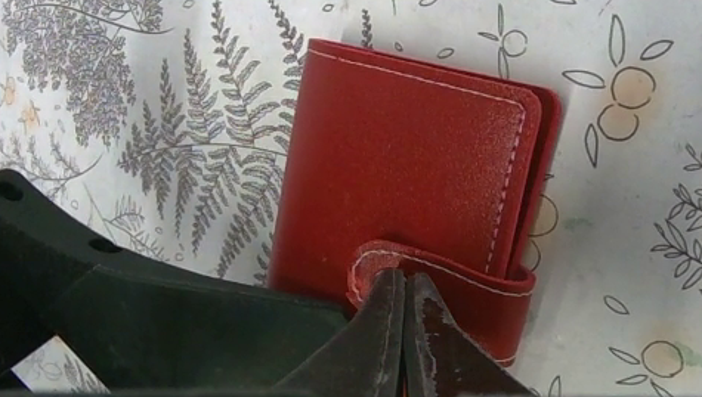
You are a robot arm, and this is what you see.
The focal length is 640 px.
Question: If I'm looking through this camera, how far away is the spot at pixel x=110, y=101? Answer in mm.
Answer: About 283 mm.

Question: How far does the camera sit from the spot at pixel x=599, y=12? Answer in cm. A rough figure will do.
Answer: It's roughly 14 cm from the lens.

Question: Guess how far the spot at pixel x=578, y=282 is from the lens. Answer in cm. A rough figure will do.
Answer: 14 cm, roughly.

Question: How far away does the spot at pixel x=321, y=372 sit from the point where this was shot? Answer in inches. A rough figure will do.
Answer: The depth is 3 in.

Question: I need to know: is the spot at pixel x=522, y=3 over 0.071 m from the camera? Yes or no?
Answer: yes

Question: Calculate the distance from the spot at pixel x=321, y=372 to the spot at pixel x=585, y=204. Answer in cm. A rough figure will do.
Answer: Estimated: 8 cm.

